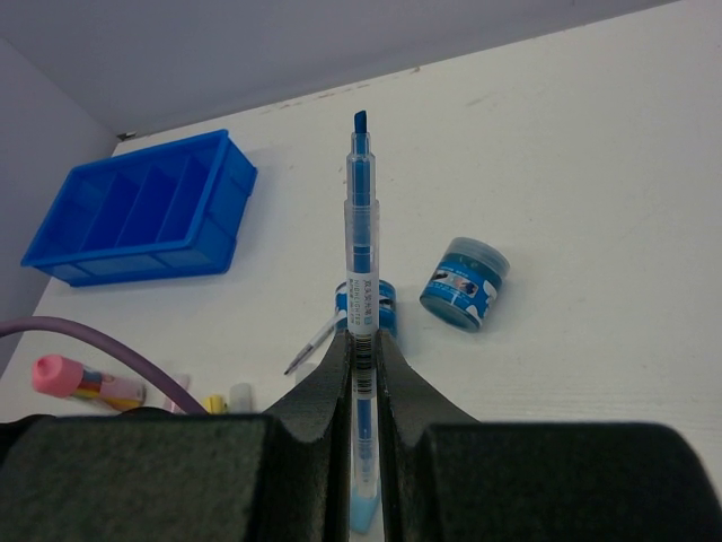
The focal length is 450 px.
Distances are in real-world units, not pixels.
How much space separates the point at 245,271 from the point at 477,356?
0.34 m

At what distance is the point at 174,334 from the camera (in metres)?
0.60

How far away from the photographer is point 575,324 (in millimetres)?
410

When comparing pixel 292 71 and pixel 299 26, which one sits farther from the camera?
pixel 292 71

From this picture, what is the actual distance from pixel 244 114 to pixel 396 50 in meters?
0.29

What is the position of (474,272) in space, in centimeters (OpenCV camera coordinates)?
(9.6, -0.5, 40.7)

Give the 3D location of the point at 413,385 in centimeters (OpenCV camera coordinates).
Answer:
(0.9, 2.3, 9.6)

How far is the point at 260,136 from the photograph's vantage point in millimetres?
740

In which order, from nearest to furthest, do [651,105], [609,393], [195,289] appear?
1. [609,393]
2. [651,105]
3. [195,289]

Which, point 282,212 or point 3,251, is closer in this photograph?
point 282,212

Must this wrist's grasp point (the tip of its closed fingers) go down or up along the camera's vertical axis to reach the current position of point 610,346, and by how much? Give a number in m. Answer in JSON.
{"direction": "down", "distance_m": 0.042}

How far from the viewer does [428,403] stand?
8.6 cm

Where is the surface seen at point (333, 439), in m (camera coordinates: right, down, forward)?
(-0.005, 0.023, 0.064)

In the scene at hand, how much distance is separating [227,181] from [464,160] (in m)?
0.33

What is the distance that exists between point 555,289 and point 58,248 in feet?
2.46

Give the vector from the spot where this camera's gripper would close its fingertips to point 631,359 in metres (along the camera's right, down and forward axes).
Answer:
(0.227, 0.052, 0.230)

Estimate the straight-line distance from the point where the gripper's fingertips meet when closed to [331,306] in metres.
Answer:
0.38

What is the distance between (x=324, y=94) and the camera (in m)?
0.73

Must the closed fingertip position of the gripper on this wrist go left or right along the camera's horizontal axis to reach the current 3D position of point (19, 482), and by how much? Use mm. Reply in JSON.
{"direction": "left", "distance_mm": 23}

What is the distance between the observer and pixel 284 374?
0.50 metres

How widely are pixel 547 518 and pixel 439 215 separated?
510mm

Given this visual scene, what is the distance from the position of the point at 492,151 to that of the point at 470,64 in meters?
0.17

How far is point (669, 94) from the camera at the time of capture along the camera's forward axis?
0.49 metres

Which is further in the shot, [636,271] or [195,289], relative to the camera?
[195,289]

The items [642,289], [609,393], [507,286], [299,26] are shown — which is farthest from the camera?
[299,26]

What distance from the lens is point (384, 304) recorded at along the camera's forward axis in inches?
17.26

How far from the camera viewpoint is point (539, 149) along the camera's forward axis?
0.52 m
